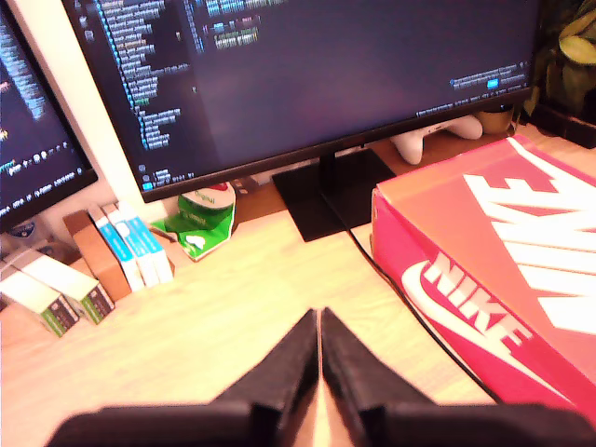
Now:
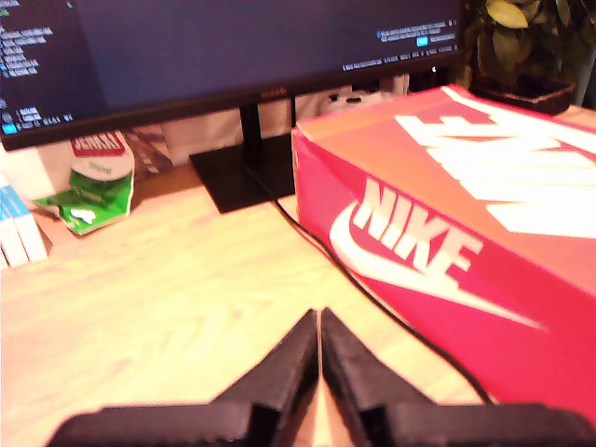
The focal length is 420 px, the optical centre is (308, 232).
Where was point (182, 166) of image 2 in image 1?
[265, 185]
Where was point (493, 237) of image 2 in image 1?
[539, 331]
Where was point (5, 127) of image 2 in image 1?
[144, 185]
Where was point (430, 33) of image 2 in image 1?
[501, 75]
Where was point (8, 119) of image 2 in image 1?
[147, 179]
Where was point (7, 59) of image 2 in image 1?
[147, 134]
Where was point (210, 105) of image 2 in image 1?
[300, 155]
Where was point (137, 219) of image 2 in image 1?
[236, 243]
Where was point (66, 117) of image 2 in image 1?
[190, 175]
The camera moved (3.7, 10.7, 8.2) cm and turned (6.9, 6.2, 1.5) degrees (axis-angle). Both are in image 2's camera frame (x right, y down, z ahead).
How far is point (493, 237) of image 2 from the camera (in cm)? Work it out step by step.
Match in image 1: (539, 331)
Lens distortion: small
Corrected for the turn = (539, 331) rotated by (-6.9, -6.2, -1.5) degrees = (493, 374)
Parallax in y = 374 − 237 = 137 px
Pixels from centre = 374 − 232 = 142 px
Depth = (focal length × move down − pixels from centre × move ahead) / parallax = (420 × 10.7 − 142 × 8.2) / 137 = (4494 − 1164.4) / 137 = 3329.6 / 137 = 24.3 cm
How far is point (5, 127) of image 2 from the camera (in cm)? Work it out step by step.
Match in image 1: (144, 185)
Lens distortion: small
Corrected for the turn = (144, 185) rotated by (-6.9, -6.2, -1.5) degrees = (90, 240)
Parallax in y = 240 − 127 = 113 px
Pixels from centre = 240 − 232 = 8 px
Depth = (focal length × move down − pixels from centre × move ahead) / parallax = (420 × 10.7 − 8 × 8.2) / 113 = (4494 − 65.6) / 113 = 4428.4 / 113 = 39.2 cm
